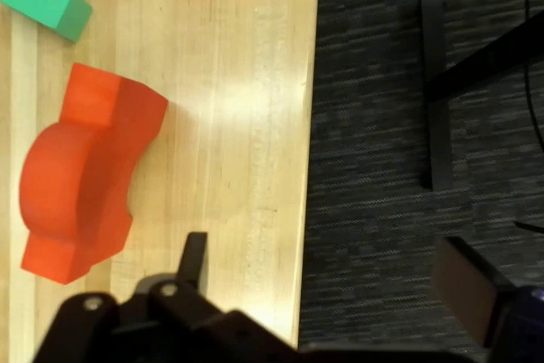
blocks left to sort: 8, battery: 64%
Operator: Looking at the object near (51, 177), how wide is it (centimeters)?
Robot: 8.5 cm
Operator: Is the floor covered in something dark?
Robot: Yes, dark carpet.
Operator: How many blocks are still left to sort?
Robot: 8 blocks
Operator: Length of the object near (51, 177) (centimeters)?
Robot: 14.7 cm
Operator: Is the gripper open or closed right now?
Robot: The gripper is open.
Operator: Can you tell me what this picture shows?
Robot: A black gripper is over the edge of a light wooden tabletop that holds a red-orange curved block and part of a green one, with dark carpet below.
